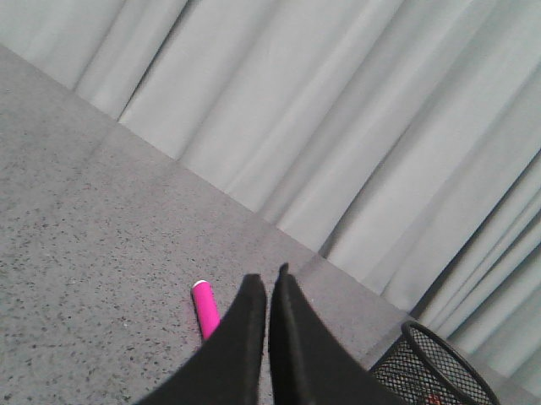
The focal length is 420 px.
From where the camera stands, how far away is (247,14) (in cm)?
59.9

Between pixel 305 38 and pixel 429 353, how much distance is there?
0.481 metres

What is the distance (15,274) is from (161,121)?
1.319 ft

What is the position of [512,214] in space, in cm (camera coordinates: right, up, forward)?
(42.2, -5.1, 73.6)

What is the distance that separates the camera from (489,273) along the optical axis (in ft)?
2.615

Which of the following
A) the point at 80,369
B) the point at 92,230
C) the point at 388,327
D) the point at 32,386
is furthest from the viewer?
the point at 388,327

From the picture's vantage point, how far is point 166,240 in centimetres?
41.0

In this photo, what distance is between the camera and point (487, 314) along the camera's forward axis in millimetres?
834

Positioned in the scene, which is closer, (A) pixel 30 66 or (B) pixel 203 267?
(B) pixel 203 267

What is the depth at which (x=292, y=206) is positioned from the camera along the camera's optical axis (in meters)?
0.709

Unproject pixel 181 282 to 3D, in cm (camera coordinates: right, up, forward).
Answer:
(-7.8, -8.4, 36.3)

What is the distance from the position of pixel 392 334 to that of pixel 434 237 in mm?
235

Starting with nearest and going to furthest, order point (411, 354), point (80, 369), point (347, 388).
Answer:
point (347, 388) → point (80, 369) → point (411, 354)

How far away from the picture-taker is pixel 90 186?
39.8cm

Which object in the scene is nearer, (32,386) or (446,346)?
(32,386)

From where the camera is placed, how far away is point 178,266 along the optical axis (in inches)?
15.03

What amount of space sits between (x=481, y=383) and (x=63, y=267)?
0.328 metres

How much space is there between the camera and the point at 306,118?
2.128ft

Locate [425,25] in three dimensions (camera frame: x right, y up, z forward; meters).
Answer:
(0.233, 0.242, 0.634)

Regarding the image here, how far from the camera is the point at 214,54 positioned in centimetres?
60.7

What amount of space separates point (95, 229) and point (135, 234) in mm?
41

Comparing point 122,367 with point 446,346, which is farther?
point 446,346

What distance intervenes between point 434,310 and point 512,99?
404 millimetres
